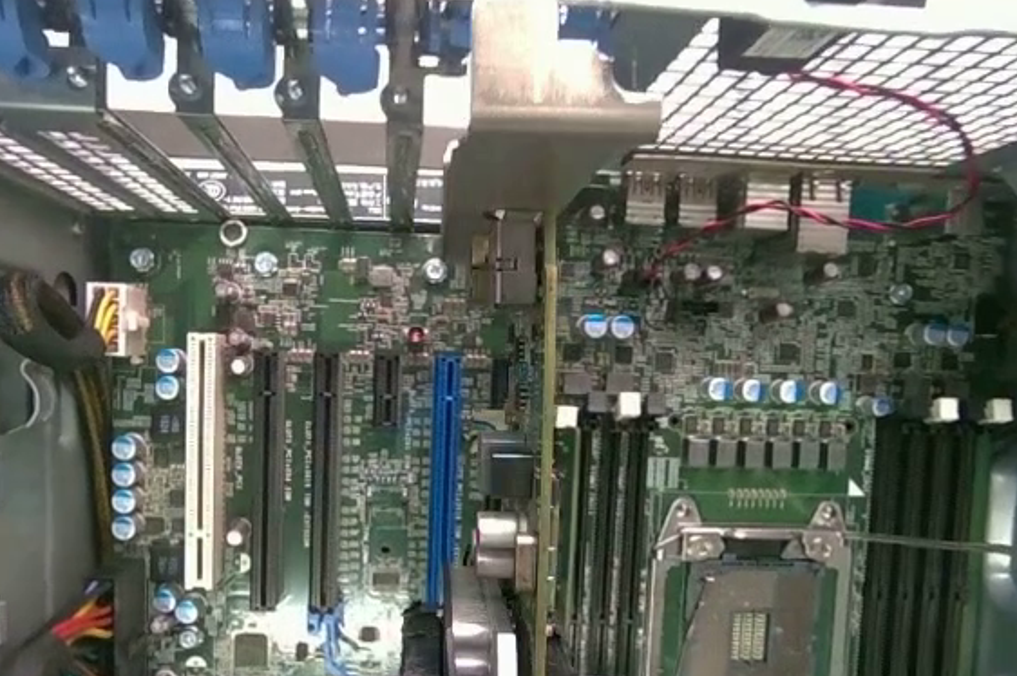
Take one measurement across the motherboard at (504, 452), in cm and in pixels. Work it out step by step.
Real span ≈ 27.0 cm
Edge pixels: (114, 447), (872, 457)
Span in pixels = √((872 − 114)² + (457 − 447)²) = 758 px
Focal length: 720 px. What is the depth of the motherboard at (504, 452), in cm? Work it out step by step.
Distance from the camera = focal length × real span / span in pixels = 720 × 27.0 / 758 = 25.6 cm
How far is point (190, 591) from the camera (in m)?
0.250
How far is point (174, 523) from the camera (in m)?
0.248
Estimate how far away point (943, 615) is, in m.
0.265
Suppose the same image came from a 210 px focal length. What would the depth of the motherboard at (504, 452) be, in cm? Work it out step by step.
Distance from the camera = focal length × real span / span in pixels = 210 × 27.0 / 758 = 7.5 cm
